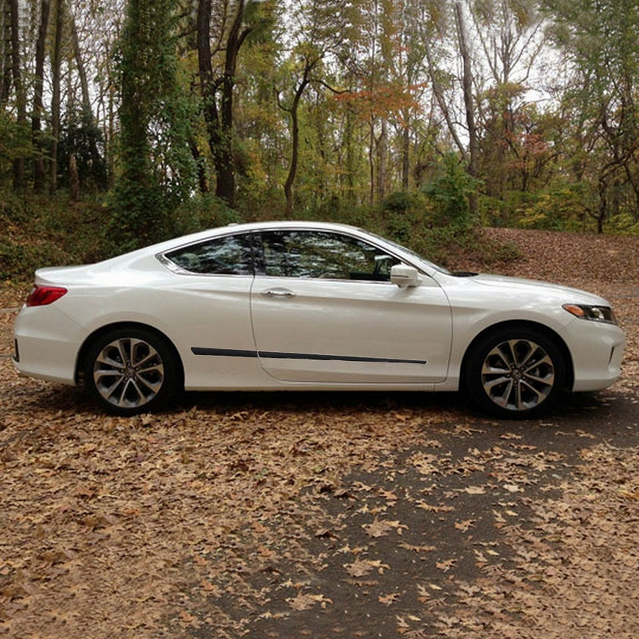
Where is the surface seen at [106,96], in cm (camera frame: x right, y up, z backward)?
(-972, 1018, -2994)

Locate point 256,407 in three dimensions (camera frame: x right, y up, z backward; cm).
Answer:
(-53, -74, -553)

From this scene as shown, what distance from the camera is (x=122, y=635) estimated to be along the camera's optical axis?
100 inches

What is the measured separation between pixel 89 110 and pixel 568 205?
62.1 ft

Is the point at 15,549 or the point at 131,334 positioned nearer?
the point at 15,549

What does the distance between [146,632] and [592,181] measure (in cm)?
2676

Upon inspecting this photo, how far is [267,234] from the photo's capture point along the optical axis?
541 centimetres

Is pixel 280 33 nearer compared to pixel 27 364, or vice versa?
pixel 27 364

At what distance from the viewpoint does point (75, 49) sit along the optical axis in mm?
26453

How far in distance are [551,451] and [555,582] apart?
1701 mm

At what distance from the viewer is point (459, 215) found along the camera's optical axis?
20.3 metres

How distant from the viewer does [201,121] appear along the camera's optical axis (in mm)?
16047

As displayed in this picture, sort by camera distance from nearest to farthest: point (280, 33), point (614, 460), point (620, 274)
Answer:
point (614, 460), point (620, 274), point (280, 33)

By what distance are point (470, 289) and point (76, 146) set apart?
22383 millimetres

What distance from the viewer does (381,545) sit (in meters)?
3.23

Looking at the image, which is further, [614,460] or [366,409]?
[366,409]

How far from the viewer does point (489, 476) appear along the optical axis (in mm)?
4020

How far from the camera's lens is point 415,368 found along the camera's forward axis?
514cm

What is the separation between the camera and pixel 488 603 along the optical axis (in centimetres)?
271

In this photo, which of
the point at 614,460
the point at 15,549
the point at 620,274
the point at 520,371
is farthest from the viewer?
the point at 620,274

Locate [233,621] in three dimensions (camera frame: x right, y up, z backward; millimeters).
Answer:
(-343, -1209, -2633)

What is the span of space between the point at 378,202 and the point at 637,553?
20.7m

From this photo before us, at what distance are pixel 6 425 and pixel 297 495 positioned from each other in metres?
2.74
